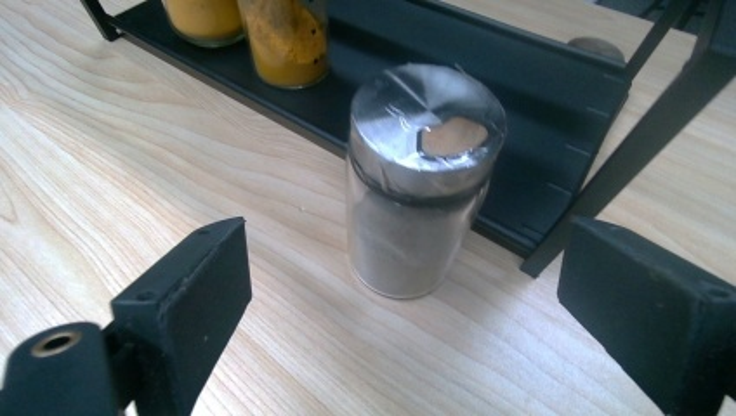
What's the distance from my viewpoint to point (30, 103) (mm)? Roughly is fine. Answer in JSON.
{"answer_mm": 289}
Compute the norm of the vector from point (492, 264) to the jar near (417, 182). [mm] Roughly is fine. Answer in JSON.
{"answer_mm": 117}
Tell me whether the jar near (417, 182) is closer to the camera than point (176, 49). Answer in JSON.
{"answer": true}
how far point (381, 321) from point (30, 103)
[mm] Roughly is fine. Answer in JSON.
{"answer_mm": 315}
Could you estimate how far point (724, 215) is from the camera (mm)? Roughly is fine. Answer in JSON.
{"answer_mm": 241}
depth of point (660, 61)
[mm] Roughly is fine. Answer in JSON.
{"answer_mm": 338}
